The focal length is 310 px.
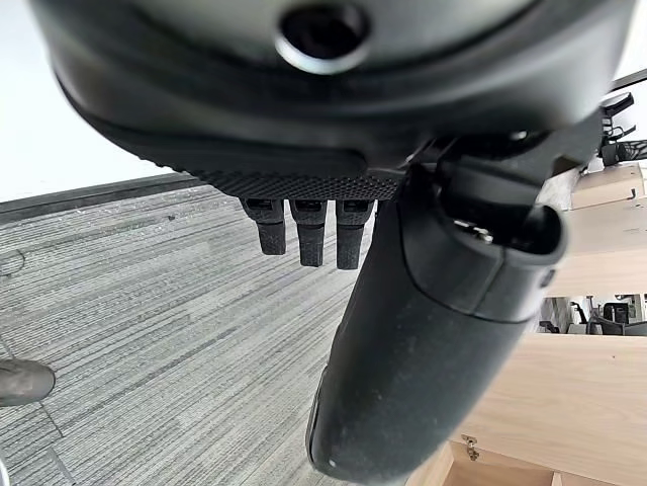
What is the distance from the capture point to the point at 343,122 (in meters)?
0.052

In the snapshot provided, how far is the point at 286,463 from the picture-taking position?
2.605 ft

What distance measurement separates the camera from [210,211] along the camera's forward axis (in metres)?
0.723

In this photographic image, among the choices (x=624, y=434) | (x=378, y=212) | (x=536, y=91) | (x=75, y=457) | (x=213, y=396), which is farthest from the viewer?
(x=624, y=434)

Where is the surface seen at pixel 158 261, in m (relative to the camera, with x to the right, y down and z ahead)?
(-0.367, 0.012, 0.633)

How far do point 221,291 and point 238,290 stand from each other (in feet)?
0.132

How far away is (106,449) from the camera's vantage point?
21.26 inches

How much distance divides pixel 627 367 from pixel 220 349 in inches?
43.52

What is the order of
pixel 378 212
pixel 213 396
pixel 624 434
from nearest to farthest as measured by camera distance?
1. pixel 378 212
2. pixel 213 396
3. pixel 624 434

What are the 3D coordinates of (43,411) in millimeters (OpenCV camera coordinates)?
(-469, 248, 489)

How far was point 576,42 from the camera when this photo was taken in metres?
0.040

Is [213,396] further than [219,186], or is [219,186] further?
[213,396]

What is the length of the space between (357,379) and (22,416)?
0.667 metres

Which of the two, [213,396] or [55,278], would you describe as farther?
[213,396]

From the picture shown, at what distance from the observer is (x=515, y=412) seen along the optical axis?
3.521ft

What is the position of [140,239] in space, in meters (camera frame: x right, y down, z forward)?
(-0.392, -0.032, 0.615)

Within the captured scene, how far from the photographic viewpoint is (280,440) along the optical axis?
787mm

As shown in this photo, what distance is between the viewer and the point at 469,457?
120.7 cm

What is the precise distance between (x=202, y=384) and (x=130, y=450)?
155 mm

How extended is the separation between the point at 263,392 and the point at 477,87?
2.725ft

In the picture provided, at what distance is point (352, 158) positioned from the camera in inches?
2.37

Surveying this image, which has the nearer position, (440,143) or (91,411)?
(440,143)

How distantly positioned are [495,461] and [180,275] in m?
1.255
